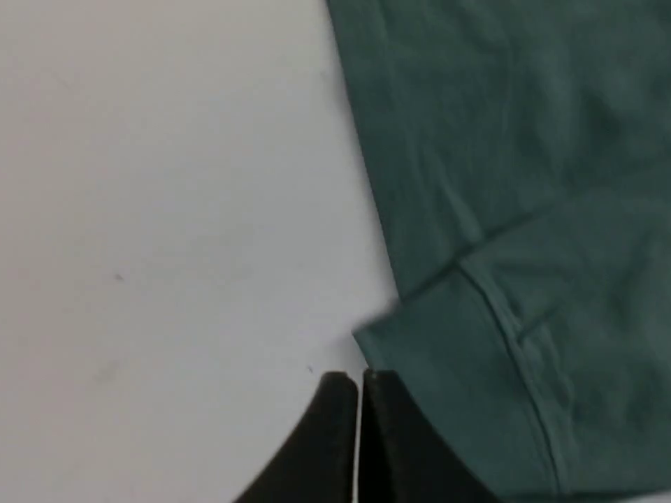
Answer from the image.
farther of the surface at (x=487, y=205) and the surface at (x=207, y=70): the surface at (x=207, y=70)
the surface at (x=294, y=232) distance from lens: 296 mm
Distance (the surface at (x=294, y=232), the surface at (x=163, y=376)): 91 mm
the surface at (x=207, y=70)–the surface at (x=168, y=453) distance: 194 mm
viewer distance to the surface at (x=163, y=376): 296 mm
